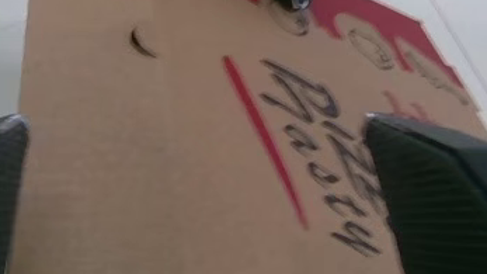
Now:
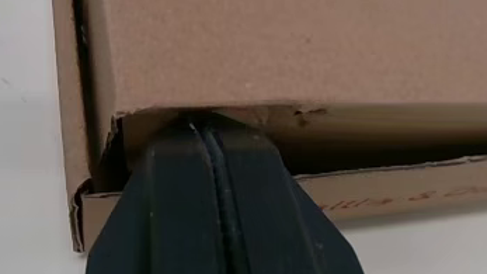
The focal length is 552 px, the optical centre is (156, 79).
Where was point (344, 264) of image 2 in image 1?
on the gripper
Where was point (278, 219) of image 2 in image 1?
on the gripper
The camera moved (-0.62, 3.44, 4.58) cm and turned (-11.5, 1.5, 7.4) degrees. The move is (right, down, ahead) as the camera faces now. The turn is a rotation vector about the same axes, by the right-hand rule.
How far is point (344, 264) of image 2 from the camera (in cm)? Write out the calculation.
Same point in image 1: it moves with the camera, so can't triangulate
Estimated depth ≈ 6.3 cm
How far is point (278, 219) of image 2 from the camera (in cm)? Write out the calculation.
Same point in image 1: it moves with the camera, so can't triangulate
Estimated depth ≈ 6.6 cm
